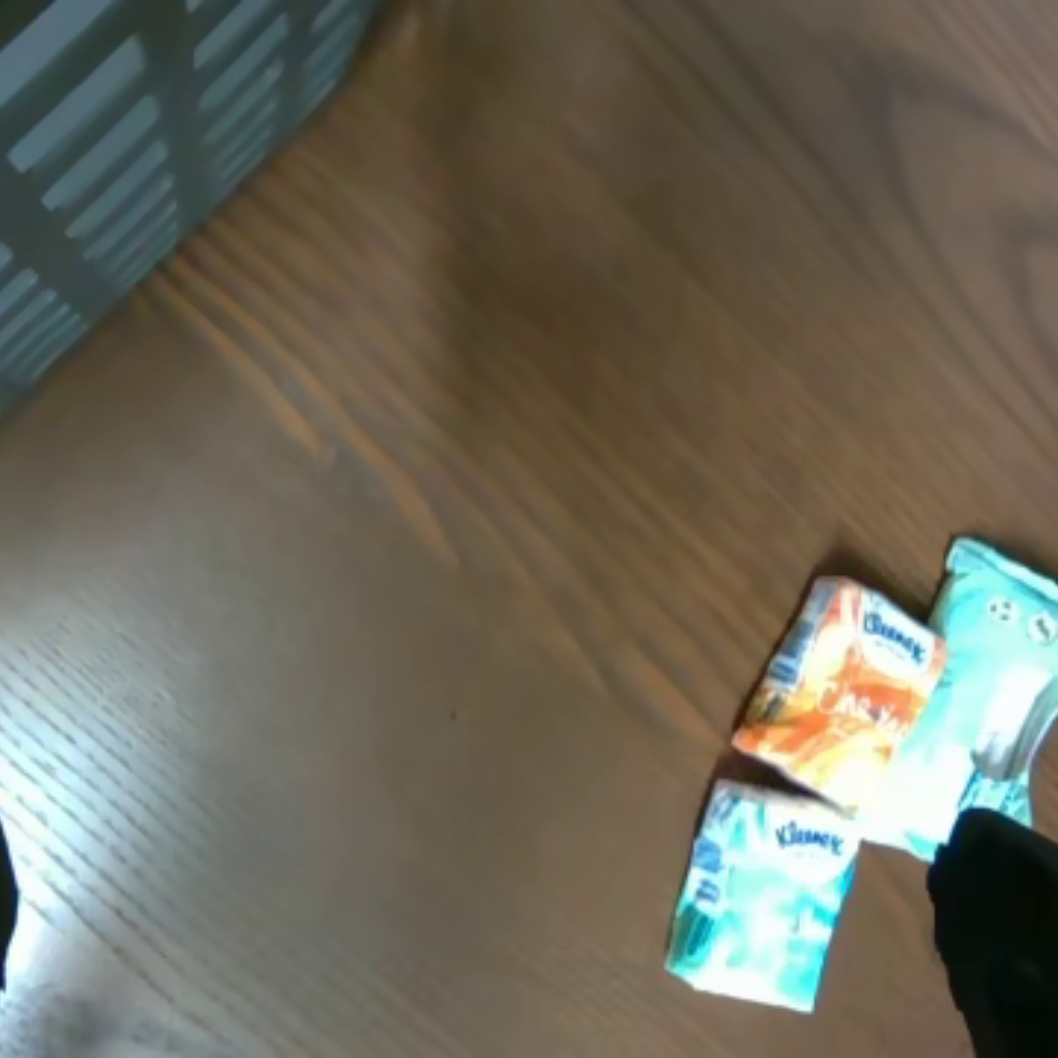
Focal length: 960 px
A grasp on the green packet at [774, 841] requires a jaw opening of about 5.3 cm.
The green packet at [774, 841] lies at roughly 33.8 cm from the camera.
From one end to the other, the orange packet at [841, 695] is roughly 7.3 cm.
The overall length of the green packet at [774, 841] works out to 7.5 cm.
